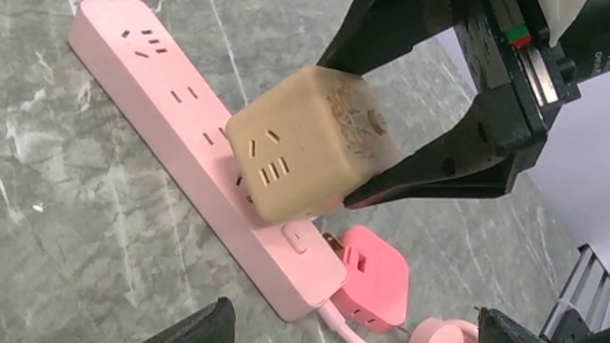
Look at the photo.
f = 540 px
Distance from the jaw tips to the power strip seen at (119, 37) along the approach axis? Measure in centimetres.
18.2 centimetres.

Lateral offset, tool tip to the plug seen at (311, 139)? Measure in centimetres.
Left by 2.3 centimetres.

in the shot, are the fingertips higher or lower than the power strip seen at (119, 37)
Lower.

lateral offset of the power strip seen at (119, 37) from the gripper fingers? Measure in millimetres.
Left by 131 millimetres.

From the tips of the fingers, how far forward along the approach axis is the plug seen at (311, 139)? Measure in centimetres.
10.5 centimetres.

